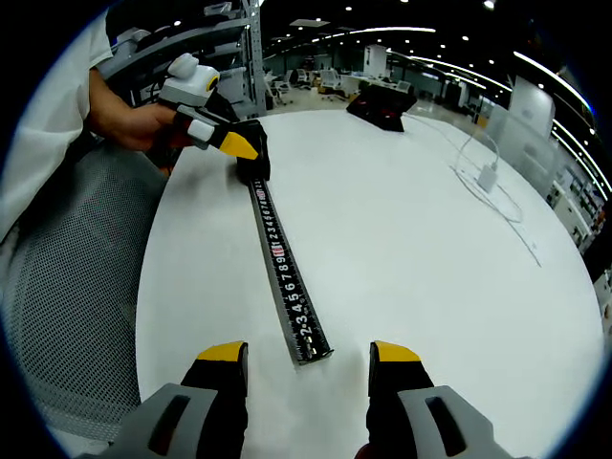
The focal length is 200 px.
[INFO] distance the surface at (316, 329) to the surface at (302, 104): 3828 mm
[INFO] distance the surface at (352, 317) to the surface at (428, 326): 75 mm
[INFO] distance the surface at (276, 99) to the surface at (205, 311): 4385 mm
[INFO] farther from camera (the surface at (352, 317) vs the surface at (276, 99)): the surface at (276, 99)
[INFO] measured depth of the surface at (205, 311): 158 mm
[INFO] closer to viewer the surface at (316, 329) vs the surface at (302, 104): the surface at (316, 329)
